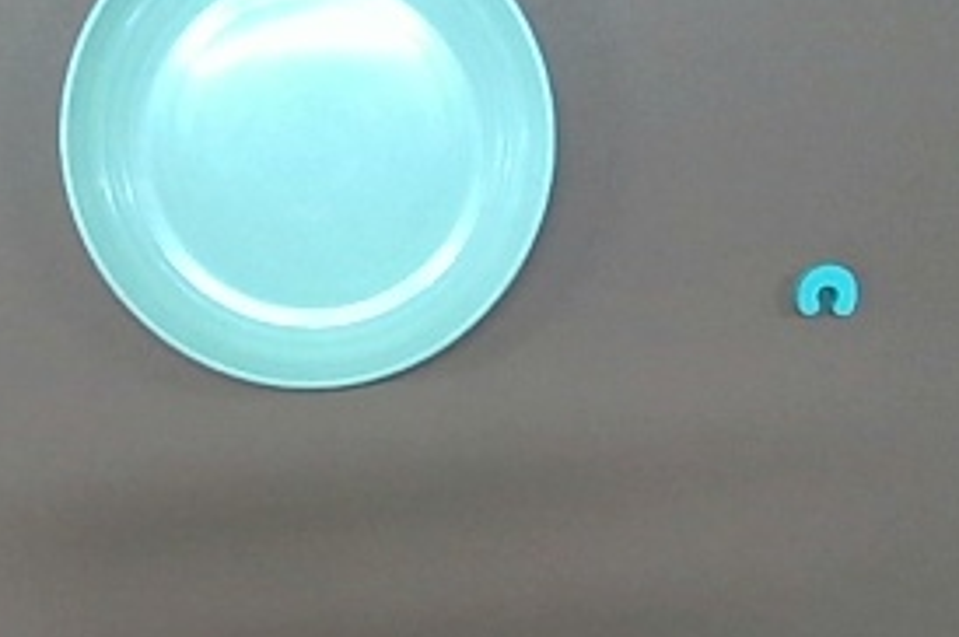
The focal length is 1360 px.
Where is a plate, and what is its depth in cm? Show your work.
Location: (309, 99)
Edge pixels: (61, 136), (554, 136)
Size in pixels = 554 − 61 = 493 px
Real size ≈ 19.7 cm
Distance = focal length × real size ÷ size in pixels = 1360 × 19.7 ÷ 493 = 54.3 cm
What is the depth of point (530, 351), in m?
0.581
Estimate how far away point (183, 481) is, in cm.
59.3
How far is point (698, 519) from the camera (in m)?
0.594
